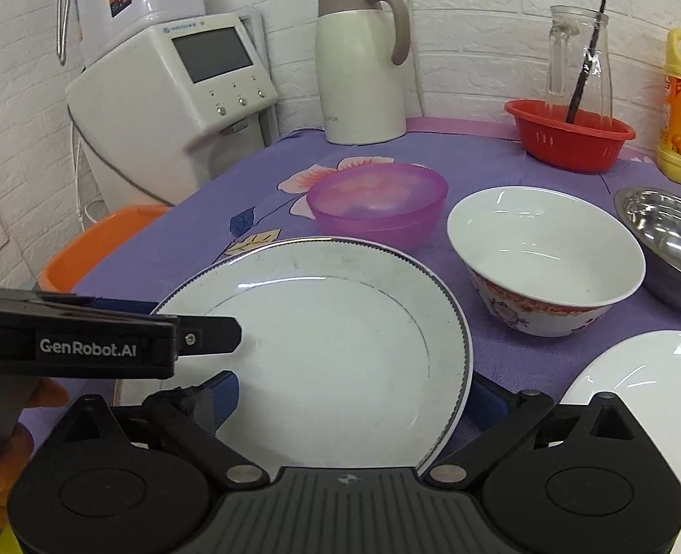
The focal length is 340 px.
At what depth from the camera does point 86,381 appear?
185mm

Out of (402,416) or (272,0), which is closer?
(402,416)

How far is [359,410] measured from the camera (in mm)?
132

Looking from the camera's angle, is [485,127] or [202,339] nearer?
[202,339]

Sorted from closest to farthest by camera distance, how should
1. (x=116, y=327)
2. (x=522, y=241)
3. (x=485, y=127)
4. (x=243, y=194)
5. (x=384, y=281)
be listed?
(x=116, y=327) → (x=384, y=281) → (x=522, y=241) → (x=243, y=194) → (x=485, y=127)

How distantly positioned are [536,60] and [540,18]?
0.244 ft

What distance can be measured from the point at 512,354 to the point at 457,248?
64mm

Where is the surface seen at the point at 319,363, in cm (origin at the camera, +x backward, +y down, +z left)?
(-15.3, 3.9, 0.9)

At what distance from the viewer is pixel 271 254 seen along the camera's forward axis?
0.614 feet

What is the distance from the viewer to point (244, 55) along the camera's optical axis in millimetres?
536

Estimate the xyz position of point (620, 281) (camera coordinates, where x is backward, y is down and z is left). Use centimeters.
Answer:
(-13.6, 0.1, -14.4)

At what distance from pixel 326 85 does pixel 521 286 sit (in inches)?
16.26

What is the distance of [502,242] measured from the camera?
0.661 ft

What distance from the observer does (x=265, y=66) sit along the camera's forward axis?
1.909ft

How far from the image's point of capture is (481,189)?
31.6cm

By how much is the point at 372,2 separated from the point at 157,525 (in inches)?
21.34

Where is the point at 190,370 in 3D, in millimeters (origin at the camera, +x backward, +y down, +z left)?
(-160, 47, 76)

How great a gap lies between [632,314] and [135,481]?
0.825 feet

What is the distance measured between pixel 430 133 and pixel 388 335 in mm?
438

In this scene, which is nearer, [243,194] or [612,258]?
[612,258]

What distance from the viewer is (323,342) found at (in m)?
0.161

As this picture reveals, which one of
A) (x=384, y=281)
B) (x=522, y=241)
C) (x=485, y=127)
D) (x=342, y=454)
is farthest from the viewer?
(x=485, y=127)

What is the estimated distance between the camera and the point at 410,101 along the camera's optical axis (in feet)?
1.768
